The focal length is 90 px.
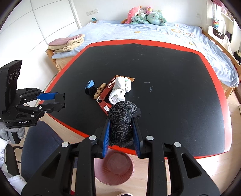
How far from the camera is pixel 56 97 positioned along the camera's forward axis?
0.567ft

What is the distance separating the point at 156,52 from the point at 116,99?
0.284 meters

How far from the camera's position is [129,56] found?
0.344 metres

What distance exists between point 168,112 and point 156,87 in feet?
0.256

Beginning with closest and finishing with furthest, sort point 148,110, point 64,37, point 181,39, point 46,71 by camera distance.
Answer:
point 148,110 → point 181,39 → point 46,71 → point 64,37

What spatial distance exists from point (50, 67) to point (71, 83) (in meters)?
1.324

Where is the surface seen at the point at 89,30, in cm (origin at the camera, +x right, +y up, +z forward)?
(-37.3, 79.3, 84.8)

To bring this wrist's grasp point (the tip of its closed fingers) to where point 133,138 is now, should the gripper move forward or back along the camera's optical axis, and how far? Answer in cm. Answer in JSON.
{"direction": "back", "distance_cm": 3.4}

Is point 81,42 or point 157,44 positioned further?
point 81,42

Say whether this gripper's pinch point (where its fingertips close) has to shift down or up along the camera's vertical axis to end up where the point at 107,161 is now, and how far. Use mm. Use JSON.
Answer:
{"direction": "down", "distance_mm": 384}

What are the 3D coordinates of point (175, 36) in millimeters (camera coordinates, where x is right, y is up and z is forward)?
(523, 585, 620)

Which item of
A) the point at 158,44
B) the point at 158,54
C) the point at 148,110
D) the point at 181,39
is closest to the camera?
the point at 148,110

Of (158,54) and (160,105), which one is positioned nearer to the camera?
(160,105)

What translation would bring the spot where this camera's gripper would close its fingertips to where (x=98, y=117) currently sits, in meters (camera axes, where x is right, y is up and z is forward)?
(-0.054, -0.011, 0.085)

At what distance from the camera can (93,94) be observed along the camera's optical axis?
251 mm

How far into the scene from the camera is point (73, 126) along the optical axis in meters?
0.210

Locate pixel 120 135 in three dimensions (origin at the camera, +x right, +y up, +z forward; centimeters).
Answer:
(0.0, -4.0, 9.1)

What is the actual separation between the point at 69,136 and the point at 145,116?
0.759 meters

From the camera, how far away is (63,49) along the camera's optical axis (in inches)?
25.45

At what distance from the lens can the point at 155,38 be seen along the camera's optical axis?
1.918ft

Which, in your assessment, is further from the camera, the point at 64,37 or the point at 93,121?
the point at 64,37

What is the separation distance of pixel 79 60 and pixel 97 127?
366 mm

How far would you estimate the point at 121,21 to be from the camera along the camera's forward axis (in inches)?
44.99

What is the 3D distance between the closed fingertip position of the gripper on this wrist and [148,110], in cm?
9.7

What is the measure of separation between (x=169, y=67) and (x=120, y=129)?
286 millimetres

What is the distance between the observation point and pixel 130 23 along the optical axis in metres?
0.980

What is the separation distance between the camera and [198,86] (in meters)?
0.213
